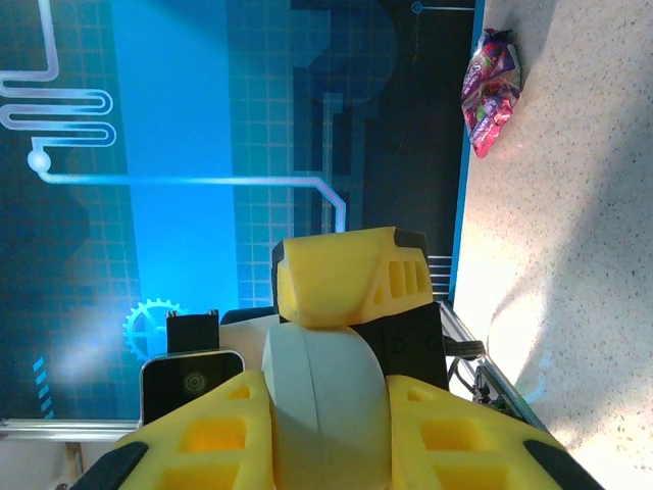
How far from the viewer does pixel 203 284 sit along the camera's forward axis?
0.775 m

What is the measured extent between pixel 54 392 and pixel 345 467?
98.9 centimetres

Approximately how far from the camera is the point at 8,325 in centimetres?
78.9

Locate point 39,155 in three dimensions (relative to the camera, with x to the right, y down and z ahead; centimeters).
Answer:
(-51.7, -16.7, 70.7)

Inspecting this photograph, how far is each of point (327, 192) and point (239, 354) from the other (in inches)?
22.98

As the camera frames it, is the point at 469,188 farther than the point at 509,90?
Yes

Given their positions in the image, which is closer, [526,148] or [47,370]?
[526,148]

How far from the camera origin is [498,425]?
6.7 cm

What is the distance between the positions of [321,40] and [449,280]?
1.618ft

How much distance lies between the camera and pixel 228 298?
0.783 m

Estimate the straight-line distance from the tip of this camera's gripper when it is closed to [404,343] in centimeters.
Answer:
8.1

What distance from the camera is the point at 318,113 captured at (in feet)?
2.296

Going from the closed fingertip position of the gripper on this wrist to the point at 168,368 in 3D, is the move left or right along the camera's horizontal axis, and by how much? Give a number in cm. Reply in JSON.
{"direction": "left", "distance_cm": 6.6}

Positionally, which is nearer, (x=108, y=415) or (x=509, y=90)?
(x=509, y=90)

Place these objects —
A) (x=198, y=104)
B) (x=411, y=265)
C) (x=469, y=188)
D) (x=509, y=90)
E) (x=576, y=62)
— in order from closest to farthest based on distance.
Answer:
(x=411, y=265)
(x=576, y=62)
(x=509, y=90)
(x=469, y=188)
(x=198, y=104)

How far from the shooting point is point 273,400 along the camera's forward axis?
0.254 ft

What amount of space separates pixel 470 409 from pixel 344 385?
2.4 centimetres

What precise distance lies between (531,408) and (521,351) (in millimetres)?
63

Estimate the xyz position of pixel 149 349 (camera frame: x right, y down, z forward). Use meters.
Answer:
(-0.363, 0.205, 0.809)

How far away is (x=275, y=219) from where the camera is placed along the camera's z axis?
2.448ft

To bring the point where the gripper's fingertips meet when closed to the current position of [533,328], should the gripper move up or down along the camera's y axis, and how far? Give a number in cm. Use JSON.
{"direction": "down", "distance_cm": 5.4}

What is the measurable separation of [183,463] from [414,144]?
2.349ft

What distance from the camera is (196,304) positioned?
78.6 centimetres

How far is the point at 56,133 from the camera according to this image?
0.698 metres

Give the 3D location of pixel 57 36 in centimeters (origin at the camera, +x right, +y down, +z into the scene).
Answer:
(-45.2, -35.6, 66.1)

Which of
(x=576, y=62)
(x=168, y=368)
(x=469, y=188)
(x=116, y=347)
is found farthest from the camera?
(x=116, y=347)

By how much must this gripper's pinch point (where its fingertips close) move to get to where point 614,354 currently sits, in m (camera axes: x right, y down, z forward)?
(0.231, 0.051, 0.228)
